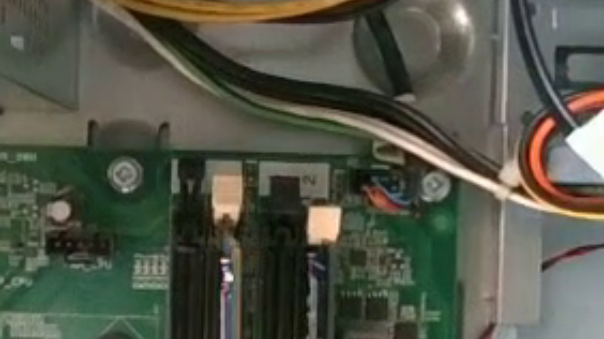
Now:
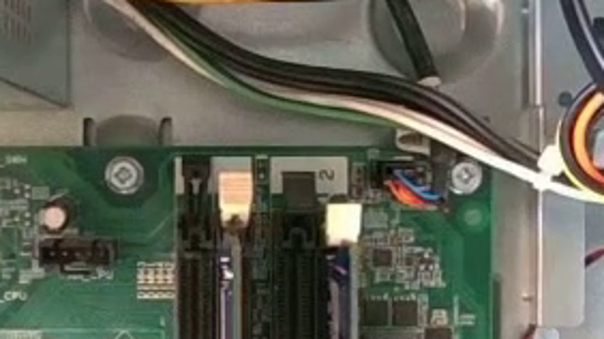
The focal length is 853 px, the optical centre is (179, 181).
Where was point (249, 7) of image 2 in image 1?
[244, 26]
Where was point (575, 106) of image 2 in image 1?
[532, 125]
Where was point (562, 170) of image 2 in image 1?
[519, 183]
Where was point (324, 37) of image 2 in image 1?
[311, 55]
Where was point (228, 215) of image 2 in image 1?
[219, 214]
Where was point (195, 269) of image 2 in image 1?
[188, 262]
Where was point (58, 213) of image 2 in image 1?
[64, 207]
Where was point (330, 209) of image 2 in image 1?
[312, 211]
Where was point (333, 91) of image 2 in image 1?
[319, 104]
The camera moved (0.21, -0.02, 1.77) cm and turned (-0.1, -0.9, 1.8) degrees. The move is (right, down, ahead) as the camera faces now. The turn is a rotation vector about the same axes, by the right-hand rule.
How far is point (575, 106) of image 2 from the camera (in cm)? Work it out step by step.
Same point in image 1: (532, 125)
Lens distortion: small
Corrected for the turn = (532, 125) rotated by (0.1, 0.9, -1.8) degrees = (546, 112)
Parallax in x = 546 - 575 = -29 px
Pixels from centre = 546 - 179 = 367 px
Depth = (focal length * move right - pixels from centre * move ahead) / parallax = (853 * 0.21 - 367 * 1.77) / (-29) = (179.13 - 649.59) / (-29) = -470.46 / (-29) = 16.2 cm
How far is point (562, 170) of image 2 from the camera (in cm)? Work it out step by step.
Same point in image 1: (519, 183)
Lens distortion: small
Corrected for the turn = (519, 183) rotated by (0.1, 0.9, -1.8) degrees = (534, 171)
Parallax in x = 534 - 562 = -28 px
Pixels from centre = 534 - 179 = 355 px
Depth = (focal length * move right - pixels from centre * move ahead) / parallax = (853 * 0.21 - 355 * 1.77) / (-28) = (179.13 - 628.35) / (-28) = -449.22 / (-28) = 16.0 cm
